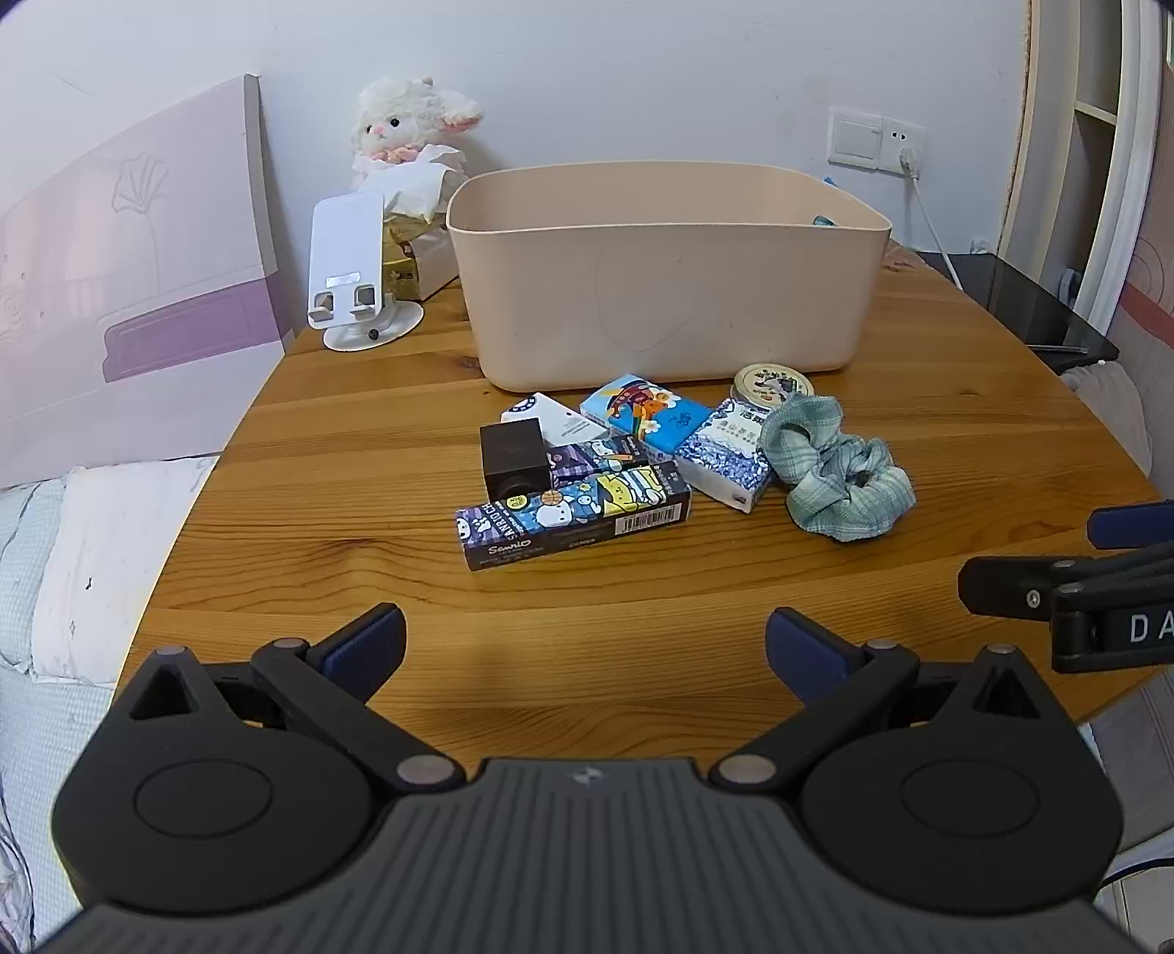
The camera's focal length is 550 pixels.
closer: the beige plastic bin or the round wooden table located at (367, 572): the round wooden table
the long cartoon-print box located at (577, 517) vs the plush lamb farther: the plush lamb
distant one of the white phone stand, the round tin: the white phone stand
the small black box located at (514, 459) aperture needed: 3.2 centimeters
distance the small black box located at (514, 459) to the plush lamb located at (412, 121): 47.8 centimeters
